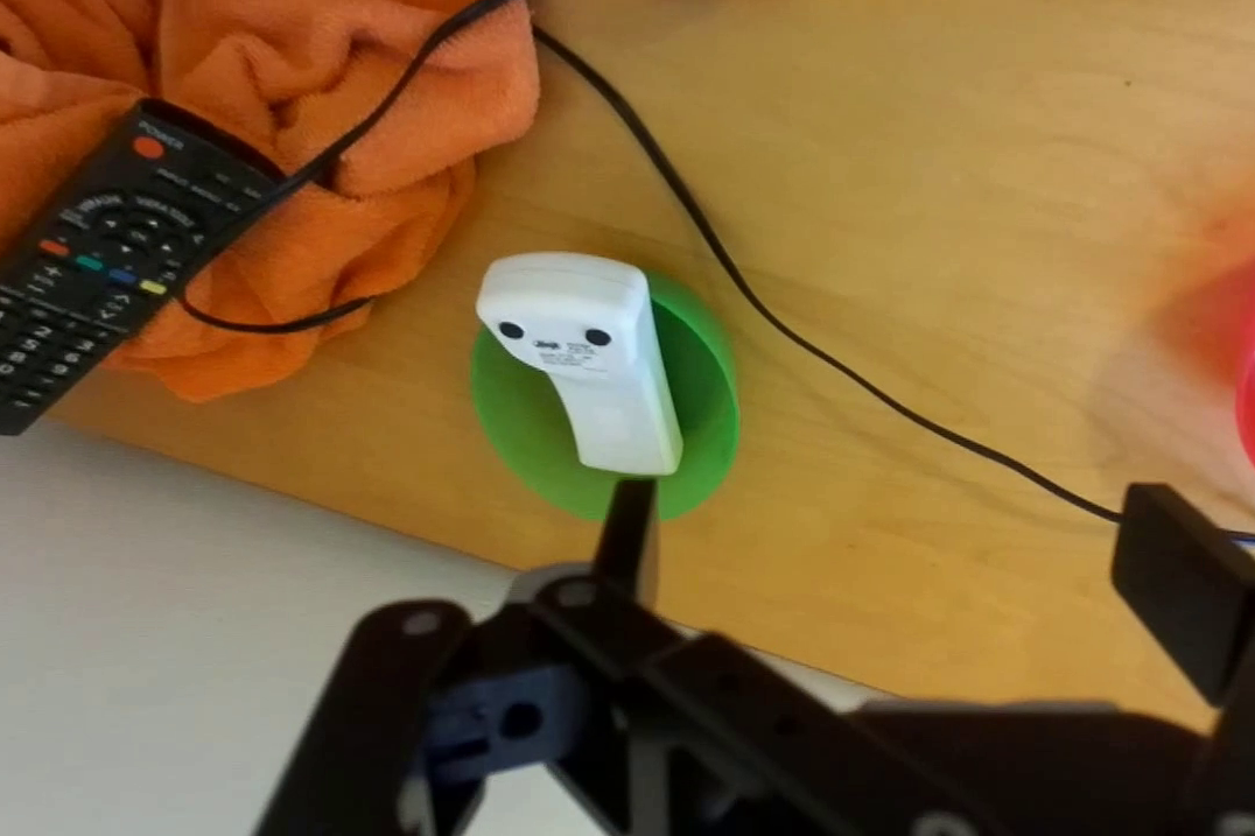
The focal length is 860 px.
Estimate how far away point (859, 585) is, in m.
0.44
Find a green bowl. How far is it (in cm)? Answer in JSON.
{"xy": [523, 418], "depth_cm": 39.0}
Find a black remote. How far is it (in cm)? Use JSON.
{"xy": [88, 274], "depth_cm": 31.3}
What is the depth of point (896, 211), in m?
0.34
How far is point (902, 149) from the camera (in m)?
0.32
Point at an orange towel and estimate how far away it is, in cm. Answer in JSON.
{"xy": [279, 64], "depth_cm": 31.1}
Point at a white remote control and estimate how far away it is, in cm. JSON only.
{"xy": [563, 301], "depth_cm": 29.4}
